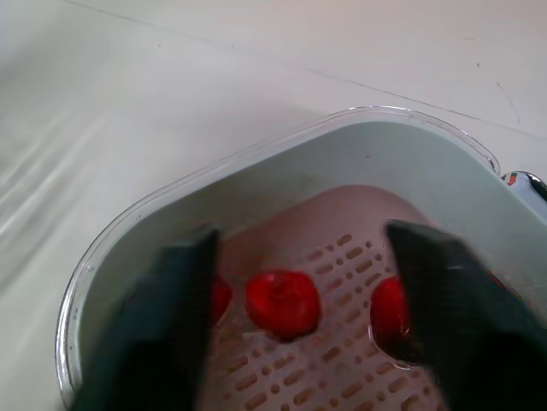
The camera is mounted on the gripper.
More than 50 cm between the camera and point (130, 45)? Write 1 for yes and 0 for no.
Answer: 0
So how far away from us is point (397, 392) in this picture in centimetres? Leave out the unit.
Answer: 13.8
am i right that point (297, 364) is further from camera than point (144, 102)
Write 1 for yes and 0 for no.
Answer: 0
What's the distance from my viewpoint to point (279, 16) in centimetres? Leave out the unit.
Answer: 28.0
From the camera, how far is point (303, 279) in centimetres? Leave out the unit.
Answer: 14.7
